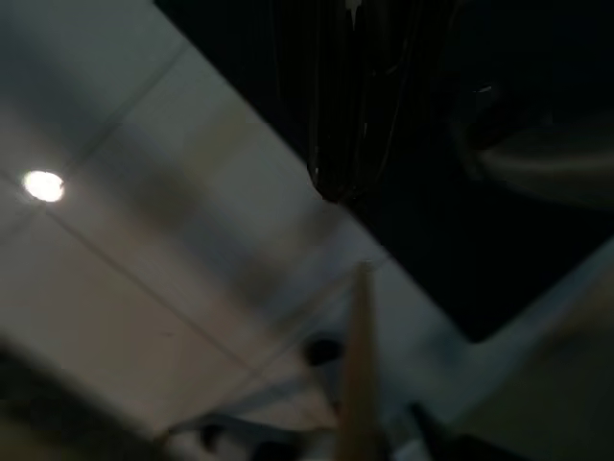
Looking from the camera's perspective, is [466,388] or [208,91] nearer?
[208,91]

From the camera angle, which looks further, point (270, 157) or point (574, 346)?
point (574, 346)

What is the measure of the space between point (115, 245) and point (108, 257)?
3.0 cm

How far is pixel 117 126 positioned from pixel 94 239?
8.76 inches

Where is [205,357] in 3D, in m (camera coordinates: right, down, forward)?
(-0.226, 0.269, 0.838)

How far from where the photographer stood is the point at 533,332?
943 mm

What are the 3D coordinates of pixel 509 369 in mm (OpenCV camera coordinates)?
(521, 342, 969)

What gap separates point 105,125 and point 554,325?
3.616 ft

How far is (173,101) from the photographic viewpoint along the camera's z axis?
664 millimetres

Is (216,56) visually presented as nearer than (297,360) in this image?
Yes

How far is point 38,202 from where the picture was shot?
694 mm

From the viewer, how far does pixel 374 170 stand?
0.086m

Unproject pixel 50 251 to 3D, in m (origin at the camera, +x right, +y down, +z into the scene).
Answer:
(-0.496, 0.028, 0.725)

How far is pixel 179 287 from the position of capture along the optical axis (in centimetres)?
78.0

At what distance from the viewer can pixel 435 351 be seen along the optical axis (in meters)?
0.920

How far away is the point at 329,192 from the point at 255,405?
0.915 metres

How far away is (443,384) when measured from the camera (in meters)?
0.958

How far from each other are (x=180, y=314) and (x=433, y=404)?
67.6cm

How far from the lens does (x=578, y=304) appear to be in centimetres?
93.7

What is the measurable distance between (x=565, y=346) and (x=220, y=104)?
3.333 feet

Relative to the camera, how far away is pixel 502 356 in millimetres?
953
